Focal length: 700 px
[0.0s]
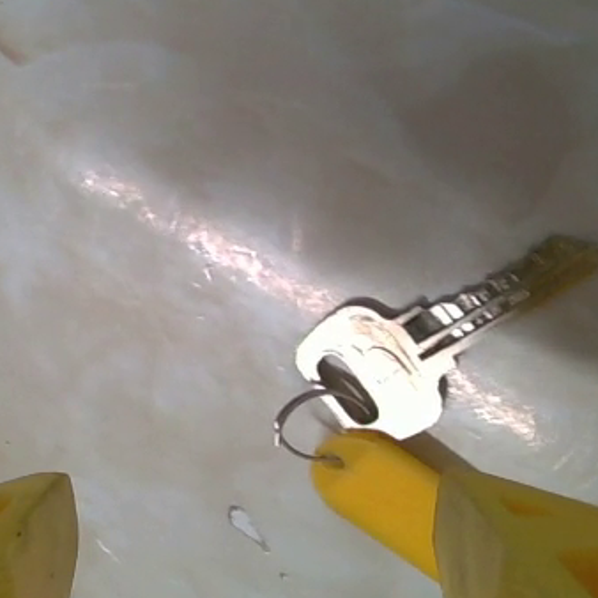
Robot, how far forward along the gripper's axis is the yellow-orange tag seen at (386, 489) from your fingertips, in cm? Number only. 2.4
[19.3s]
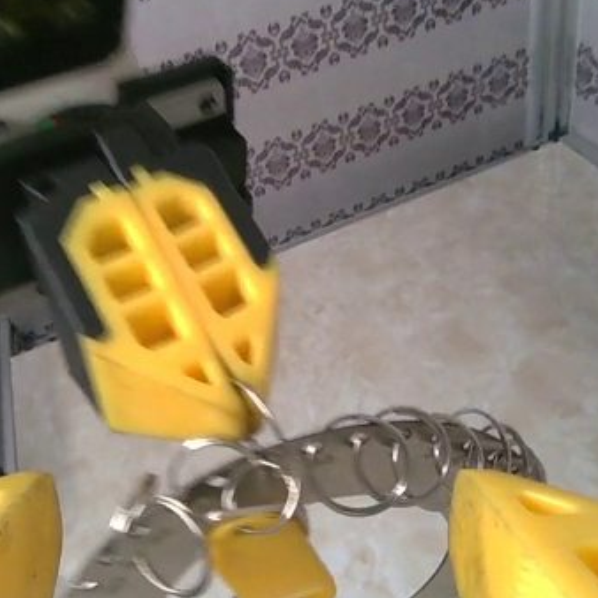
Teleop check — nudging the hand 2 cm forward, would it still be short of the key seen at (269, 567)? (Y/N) Y
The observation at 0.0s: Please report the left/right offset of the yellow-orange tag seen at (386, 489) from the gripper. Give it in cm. right by 2.4
